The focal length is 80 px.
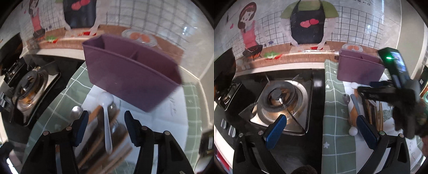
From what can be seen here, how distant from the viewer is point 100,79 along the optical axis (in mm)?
176

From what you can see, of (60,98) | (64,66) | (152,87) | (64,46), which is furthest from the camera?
(64,46)

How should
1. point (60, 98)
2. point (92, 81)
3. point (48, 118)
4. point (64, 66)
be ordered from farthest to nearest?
point (64, 66) → point (92, 81) → point (60, 98) → point (48, 118)

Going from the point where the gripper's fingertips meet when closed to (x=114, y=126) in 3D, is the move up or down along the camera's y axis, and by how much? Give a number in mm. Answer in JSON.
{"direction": "down", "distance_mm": 33}

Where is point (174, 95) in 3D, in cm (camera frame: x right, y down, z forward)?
(21.2, 1.5, 19.2)

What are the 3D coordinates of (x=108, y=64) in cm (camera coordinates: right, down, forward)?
(0.3, -4.3, 13.0)

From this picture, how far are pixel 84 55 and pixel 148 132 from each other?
0.524 ft

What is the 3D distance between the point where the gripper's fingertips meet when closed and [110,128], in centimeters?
4.0

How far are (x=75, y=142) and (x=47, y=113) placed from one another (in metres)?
0.131

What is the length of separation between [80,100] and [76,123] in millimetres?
103

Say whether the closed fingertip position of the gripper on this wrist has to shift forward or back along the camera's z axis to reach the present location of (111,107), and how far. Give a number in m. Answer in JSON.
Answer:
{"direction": "forward", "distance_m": 0.043}

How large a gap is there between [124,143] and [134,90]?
0.339 feet

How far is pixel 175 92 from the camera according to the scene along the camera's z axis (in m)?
0.199

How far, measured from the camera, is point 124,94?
0.541 feet

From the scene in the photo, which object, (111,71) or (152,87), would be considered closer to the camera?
(152,87)

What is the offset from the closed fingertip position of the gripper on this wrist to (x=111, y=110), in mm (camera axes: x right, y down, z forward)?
(10, 5, 38)

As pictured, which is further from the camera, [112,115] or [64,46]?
[64,46]

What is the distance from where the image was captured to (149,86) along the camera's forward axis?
11.5 centimetres

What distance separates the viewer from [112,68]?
0.131 m

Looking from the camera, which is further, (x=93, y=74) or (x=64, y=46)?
(x=64, y=46)

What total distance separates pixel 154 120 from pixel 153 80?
0.106 m

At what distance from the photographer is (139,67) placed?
0.101 m

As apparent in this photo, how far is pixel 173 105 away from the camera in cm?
17.3

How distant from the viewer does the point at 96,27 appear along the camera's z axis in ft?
0.753

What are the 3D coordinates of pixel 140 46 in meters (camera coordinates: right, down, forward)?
(0.070, -0.093, 0.143)

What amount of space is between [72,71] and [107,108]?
0.156 metres

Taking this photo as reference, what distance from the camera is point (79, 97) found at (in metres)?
0.185
